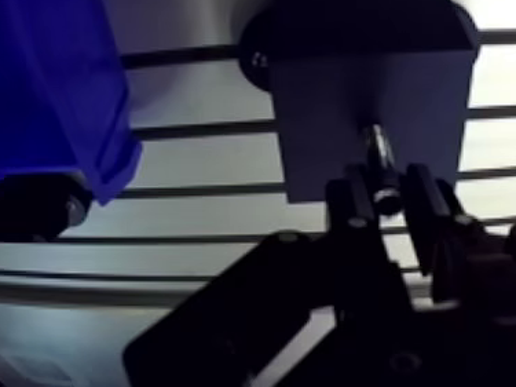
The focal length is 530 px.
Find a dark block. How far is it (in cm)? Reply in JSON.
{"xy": [362, 62], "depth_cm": 18.3}
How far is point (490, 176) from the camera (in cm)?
32.1
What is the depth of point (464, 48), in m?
0.18
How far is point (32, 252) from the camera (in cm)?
38.7
